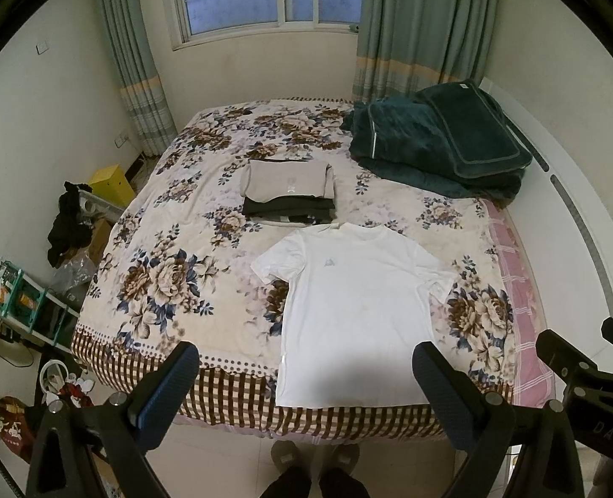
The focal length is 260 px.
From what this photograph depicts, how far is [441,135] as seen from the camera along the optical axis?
97.0 cm

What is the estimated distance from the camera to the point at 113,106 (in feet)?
4.765

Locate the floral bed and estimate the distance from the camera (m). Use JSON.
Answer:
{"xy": [167, 276], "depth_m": 0.788}

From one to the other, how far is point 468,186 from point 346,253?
69.2 cm

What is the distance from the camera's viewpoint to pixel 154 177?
1122mm

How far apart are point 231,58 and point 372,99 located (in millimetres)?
1061

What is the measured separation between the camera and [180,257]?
832 mm

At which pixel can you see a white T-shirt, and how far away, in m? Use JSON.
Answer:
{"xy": [355, 310], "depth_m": 0.737}

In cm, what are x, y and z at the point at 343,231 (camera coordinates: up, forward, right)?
(6.3, 90.3, 13.1)

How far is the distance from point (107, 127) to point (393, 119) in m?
2.114

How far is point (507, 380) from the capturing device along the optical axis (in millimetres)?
555

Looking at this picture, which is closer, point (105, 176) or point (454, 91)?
point (454, 91)

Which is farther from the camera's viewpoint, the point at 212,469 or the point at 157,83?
the point at 157,83

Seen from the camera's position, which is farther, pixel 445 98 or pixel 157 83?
pixel 157 83

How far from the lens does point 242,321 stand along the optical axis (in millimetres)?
716

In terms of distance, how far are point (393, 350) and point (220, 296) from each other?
1.774 ft

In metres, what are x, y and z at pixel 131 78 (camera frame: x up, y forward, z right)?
(1.362, 1.325, -1.353)

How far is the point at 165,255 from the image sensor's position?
2.743 feet

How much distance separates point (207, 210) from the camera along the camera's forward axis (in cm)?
95.8
